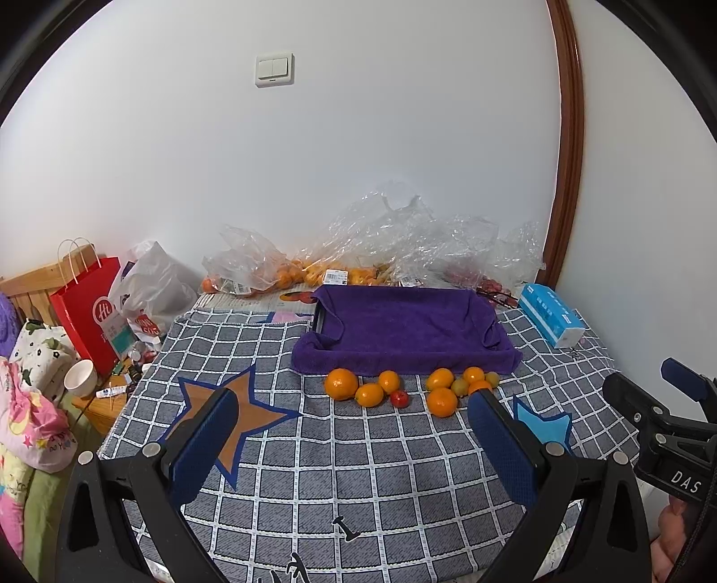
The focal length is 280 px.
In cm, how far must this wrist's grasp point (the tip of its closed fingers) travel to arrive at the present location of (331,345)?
31.4

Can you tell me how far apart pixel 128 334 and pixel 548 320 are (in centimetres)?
106.4

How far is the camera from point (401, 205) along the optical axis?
0.625 meters

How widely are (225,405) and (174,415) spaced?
0.299m

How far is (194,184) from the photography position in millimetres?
551

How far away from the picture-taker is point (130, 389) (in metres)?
0.501

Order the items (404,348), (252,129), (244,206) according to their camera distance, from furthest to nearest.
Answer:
(244,206) → (252,129) → (404,348)

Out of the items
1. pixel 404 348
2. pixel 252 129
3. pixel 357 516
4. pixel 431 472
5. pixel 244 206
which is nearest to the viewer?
pixel 357 516

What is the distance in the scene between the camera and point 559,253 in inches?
25.57

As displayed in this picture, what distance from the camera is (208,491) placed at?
222 mm

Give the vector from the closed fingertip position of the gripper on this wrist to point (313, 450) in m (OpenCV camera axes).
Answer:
(-0.045, 0.122, 0.150)

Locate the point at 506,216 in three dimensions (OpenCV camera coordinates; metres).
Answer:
(0.418, -0.261, 0.642)

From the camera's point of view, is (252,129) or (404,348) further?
(252,129)

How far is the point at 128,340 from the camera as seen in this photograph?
1.996 feet

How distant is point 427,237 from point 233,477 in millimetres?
546

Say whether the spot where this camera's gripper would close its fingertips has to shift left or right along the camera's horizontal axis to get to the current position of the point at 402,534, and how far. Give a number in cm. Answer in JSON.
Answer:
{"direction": "right", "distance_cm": 4.8}

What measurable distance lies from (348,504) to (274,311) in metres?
0.387

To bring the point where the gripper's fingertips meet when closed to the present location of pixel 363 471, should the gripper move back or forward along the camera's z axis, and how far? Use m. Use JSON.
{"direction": "forward", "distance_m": 0.131}

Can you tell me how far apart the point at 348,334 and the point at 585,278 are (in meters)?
0.672

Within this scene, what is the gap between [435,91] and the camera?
1.539 feet

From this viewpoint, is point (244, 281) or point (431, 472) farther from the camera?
point (244, 281)

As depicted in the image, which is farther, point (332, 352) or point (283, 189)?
point (283, 189)

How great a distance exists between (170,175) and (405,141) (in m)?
0.591

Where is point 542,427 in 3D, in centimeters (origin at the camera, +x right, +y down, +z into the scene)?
(26.5, 16.3, 29.5)

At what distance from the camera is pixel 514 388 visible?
36.1 centimetres

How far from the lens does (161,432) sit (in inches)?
10.70

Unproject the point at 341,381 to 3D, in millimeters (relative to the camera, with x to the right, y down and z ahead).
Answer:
(-15, 89, 342)
